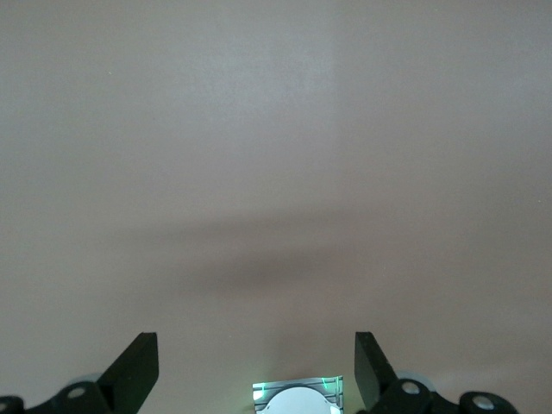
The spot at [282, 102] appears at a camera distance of 58.7cm.
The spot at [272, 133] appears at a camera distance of 59.9cm.
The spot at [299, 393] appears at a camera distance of 69.8cm.
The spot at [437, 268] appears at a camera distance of 68.4cm.
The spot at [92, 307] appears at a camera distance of 64.8cm.
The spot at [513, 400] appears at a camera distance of 77.5cm.
